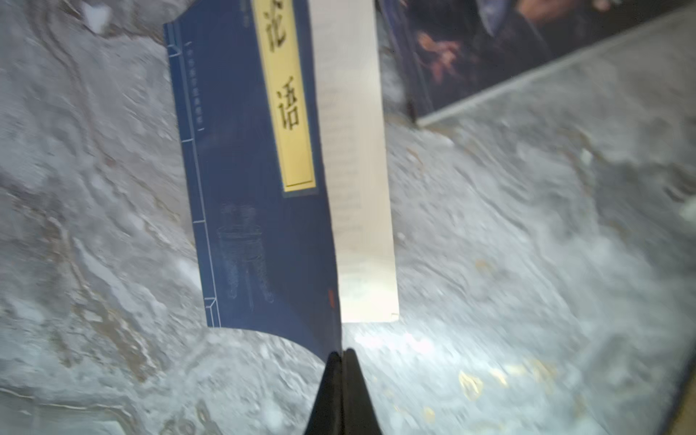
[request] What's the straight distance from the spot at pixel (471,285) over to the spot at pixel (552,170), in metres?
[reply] 0.078 meters
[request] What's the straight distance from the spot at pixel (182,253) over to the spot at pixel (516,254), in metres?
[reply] 0.220 meters
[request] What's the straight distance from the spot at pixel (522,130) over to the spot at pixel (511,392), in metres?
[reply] 0.152 meters
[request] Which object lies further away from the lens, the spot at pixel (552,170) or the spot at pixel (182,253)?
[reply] the spot at pixel (182,253)
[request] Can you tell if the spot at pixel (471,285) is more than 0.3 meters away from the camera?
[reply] no
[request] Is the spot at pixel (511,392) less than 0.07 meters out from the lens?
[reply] no
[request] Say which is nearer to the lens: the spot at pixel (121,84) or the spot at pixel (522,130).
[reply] the spot at pixel (522,130)
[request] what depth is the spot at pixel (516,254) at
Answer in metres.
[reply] 0.147 meters
